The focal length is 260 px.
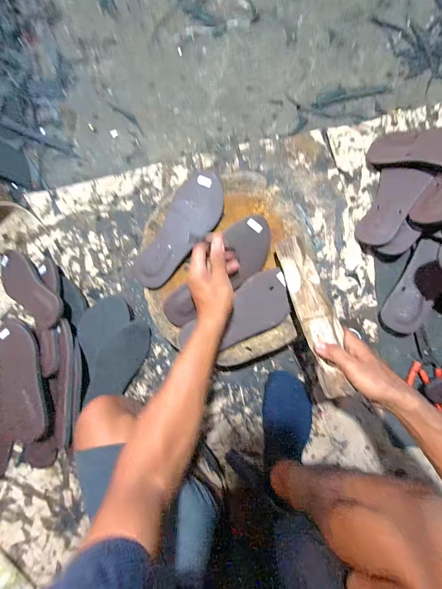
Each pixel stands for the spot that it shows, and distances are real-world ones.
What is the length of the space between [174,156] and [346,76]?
423 mm

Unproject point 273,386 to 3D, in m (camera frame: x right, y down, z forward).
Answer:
(0.112, 0.196, 0.544)

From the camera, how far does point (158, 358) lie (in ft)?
1.848

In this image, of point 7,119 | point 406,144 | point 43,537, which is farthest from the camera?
point 7,119

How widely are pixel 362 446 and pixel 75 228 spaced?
2.574ft

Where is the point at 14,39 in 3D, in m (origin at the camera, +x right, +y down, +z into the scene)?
(-0.524, -0.645, 0.649)

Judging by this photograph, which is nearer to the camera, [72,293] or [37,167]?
[72,293]

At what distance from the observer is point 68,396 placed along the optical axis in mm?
492

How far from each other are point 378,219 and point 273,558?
63.3cm

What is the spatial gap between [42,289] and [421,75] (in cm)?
92.9

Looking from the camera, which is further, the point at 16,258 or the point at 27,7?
the point at 27,7

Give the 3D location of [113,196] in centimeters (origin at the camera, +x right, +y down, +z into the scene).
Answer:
(-25.0, -22.8, 60.0)

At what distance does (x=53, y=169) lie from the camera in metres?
0.631

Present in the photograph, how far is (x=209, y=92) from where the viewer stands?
609mm

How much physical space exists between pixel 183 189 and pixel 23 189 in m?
0.442

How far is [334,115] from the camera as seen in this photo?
1.874 feet

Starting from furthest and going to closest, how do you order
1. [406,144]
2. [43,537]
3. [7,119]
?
[7,119] → [43,537] → [406,144]

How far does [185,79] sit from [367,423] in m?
0.872

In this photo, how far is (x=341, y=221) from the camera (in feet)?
1.759

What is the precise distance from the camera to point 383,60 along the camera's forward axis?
1.866 ft

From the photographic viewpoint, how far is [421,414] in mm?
323

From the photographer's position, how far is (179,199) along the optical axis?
0.484 m

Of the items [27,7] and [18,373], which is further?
[27,7]
